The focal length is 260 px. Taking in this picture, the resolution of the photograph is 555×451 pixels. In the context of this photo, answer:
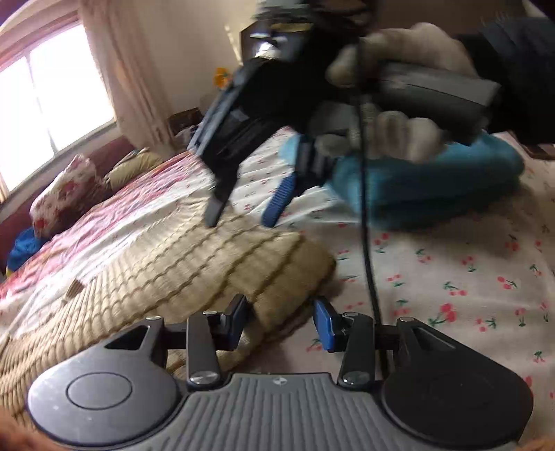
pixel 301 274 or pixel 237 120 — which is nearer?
pixel 237 120

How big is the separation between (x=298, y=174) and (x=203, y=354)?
0.192 m

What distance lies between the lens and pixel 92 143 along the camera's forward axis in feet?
5.626

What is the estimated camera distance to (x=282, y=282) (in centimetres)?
17.1

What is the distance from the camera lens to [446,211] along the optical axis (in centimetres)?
20.0

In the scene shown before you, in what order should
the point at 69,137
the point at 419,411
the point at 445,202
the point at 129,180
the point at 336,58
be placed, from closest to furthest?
the point at 419,411 < the point at 336,58 < the point at 445,202 < the point at 129,180 < the point at 69,137

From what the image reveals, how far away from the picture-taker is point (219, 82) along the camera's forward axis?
1714mm

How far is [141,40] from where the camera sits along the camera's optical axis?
1585 millimetres

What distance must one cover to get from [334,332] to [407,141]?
4.47 inches

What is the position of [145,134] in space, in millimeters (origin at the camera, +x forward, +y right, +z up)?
(1815, -1124, 896)

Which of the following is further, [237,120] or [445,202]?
[445,202]

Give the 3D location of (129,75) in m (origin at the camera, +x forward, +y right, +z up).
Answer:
(1.589, -1.288, 1.421)

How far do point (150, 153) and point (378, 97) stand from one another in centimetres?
177.6

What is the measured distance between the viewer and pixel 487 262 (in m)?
0.167

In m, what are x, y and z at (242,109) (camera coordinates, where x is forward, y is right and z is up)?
(0.144, -0.023, 0.081)

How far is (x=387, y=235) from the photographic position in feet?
0.752

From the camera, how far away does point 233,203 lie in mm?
410

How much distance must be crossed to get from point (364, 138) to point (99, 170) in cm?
213.7

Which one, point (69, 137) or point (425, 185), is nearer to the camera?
point (425, 185)

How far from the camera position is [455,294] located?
0.520 ft

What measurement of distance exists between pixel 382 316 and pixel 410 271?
0.170ft

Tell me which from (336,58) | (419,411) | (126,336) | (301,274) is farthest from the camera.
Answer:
(301,274)

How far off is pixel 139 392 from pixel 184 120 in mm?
2306
